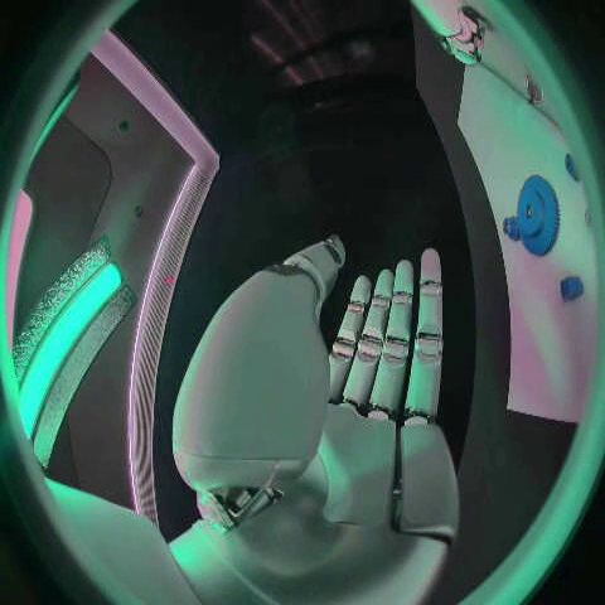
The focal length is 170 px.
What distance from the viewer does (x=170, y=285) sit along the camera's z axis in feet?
3.394

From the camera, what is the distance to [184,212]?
3.478 ft

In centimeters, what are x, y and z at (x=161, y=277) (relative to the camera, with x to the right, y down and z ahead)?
(-104.6, -14.3, 98.6)

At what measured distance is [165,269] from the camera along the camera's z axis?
1.001 meters

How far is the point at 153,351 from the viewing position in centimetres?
94.5

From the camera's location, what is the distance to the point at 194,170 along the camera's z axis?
107.1 centimetres

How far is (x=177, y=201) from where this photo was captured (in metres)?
1.023

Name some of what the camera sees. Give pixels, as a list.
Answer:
- gear [538, 214]

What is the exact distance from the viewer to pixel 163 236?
3.204ft

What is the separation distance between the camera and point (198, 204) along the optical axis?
1.129m
